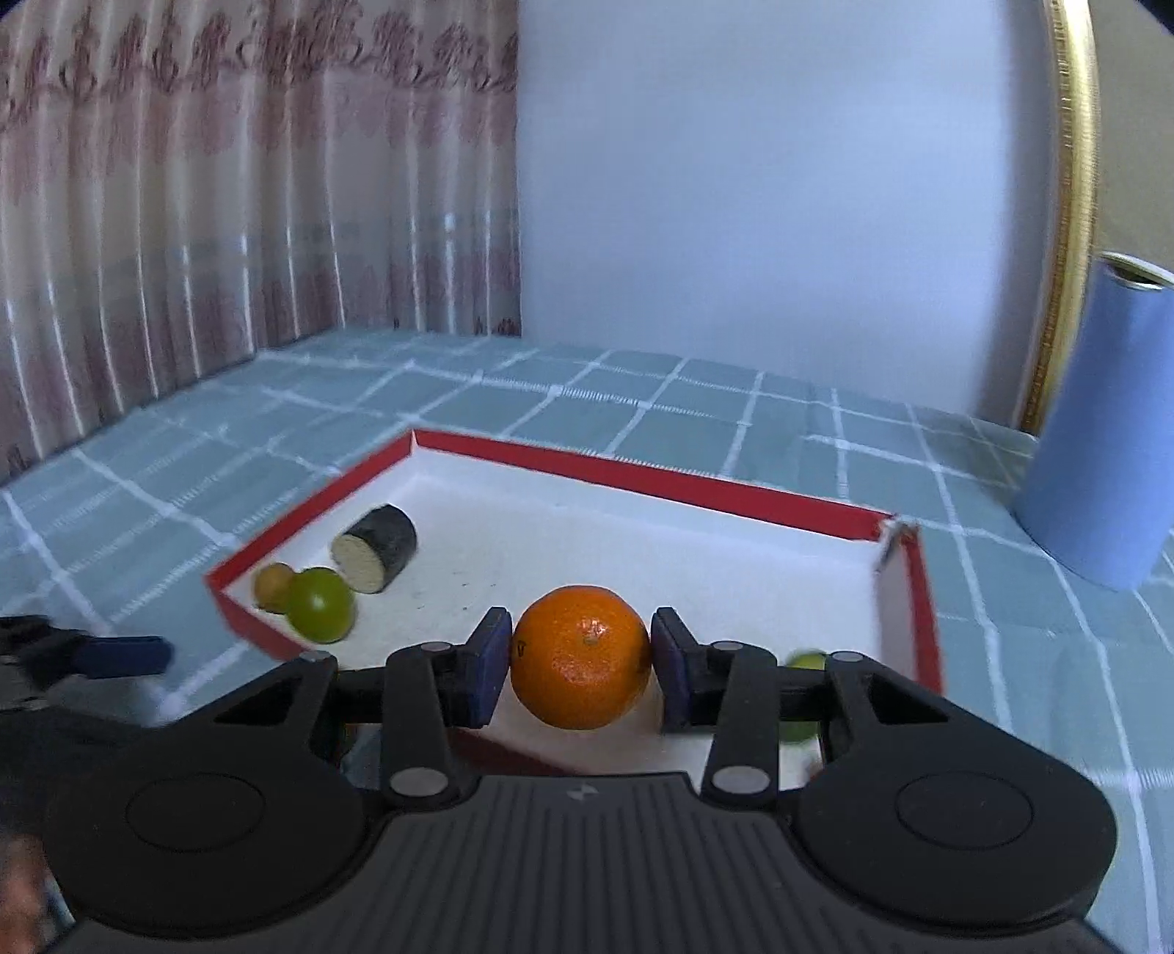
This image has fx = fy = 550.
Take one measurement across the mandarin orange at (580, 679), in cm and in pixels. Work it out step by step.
True size ≈ 3.6 cm
Edge pixels: (580, 585), (580, 731)
Size in pixels = 731 - 585 = 146 px
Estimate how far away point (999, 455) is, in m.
0.431
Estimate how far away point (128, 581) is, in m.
0.252
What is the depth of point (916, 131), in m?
0.672
